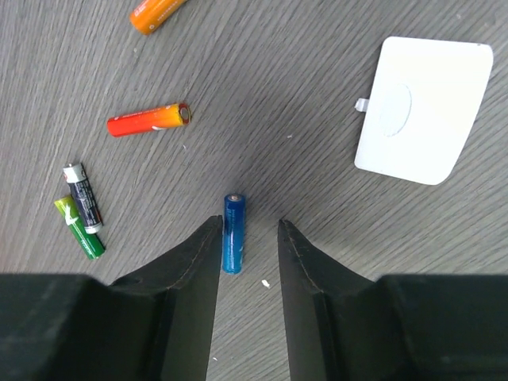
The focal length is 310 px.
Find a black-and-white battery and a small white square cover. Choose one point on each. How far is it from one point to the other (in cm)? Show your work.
Black-and-white battery: at (75, 174), depth ≈ 17.4 cm
Small white square cover: at (429, 86), depth ≈ 10.6 cm
Offset in the image plane ≈ 16.4 cm
Depth offset = 17.4 - 10.6 = 6.8 cm
Distance = √(offset in the image plane² + depth offset²) = √(16.4² + 6.8²) = 17.8 cm
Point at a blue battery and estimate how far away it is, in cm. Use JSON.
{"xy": [233, 202], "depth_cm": 14.7}
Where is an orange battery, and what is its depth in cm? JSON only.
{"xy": [173, 115], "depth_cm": 13.6}
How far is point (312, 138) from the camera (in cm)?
13.0
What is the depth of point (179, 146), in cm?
15.3
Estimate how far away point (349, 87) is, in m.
0.12
